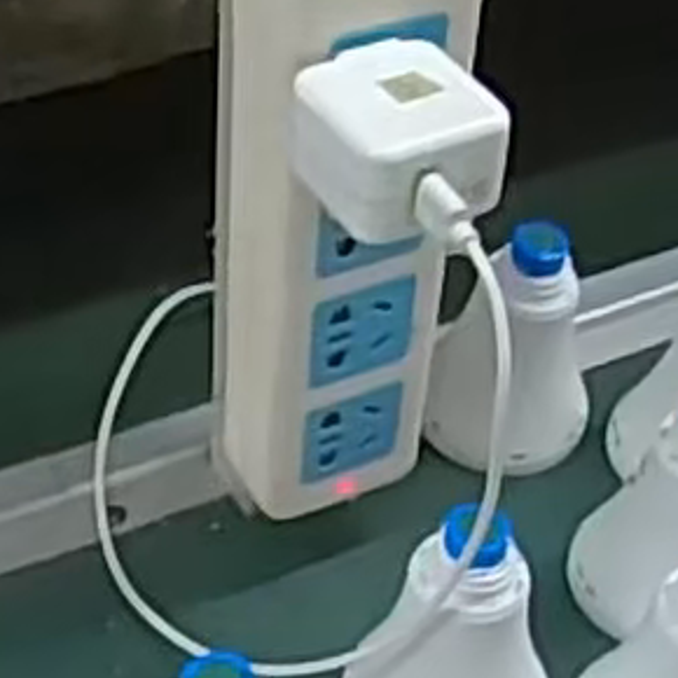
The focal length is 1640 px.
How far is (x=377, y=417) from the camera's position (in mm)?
508

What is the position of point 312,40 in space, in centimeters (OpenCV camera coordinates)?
(-0.6, -7.2, 40.2)

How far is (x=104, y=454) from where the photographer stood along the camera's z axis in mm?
570

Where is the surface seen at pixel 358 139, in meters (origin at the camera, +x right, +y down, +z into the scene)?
(0.005, -0.045, 0.378)

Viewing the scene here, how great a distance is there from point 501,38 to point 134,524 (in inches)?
21.09

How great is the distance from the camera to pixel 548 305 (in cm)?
55.8

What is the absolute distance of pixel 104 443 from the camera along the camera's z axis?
572 mm

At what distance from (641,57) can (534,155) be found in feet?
0.293

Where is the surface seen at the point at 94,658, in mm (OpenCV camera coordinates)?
(-78, 101, 517)

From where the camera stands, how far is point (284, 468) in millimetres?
499

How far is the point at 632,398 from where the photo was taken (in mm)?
599

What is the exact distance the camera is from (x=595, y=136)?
100.5 cm

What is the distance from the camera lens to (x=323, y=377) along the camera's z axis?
1.582 ft

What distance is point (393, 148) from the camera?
0.375 metres
